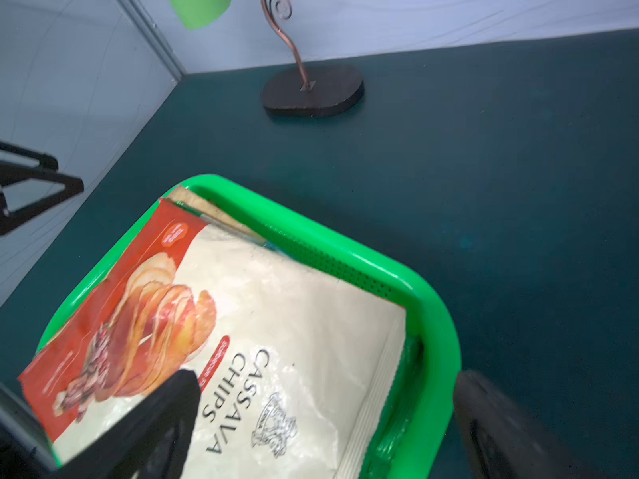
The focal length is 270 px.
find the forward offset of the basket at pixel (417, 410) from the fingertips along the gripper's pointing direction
About 5.2 centimetres.

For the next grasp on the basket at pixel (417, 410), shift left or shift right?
Right.

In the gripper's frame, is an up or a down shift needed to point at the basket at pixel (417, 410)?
Down.

